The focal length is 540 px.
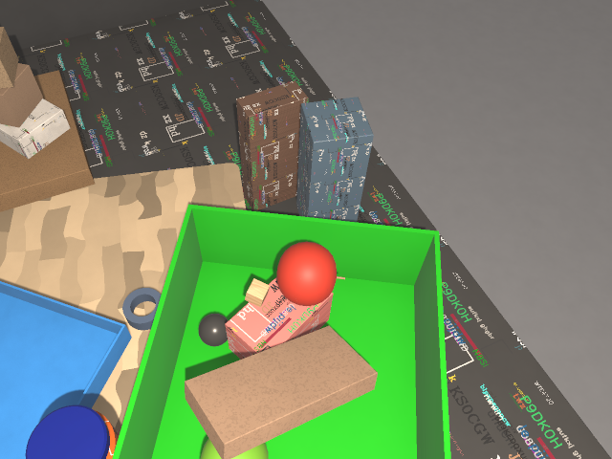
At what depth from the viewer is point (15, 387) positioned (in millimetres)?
624

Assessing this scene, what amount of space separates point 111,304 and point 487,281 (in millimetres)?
1197

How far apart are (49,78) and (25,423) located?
22.83 inches

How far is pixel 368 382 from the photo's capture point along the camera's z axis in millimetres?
565

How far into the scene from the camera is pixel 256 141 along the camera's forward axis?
687mm

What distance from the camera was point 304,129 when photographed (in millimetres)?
658

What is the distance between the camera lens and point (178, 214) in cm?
79.0

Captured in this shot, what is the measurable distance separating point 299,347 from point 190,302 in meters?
0.182

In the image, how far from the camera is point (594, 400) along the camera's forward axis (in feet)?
4.613

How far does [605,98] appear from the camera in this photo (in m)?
2.118

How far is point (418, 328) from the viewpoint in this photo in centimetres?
67.2

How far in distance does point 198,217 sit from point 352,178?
19.8cm

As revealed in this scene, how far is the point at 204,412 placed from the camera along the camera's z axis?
498 mm

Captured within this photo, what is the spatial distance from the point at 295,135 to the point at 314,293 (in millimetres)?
235

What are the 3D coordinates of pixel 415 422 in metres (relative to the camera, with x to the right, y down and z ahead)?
(0.125, 0.220, 0.624)

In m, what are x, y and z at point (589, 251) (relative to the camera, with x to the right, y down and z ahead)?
(0.861, 0.066, 1.684)

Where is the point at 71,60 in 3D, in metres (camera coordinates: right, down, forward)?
(-0.439, -0.315, 0.993)

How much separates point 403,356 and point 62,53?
83.0cm
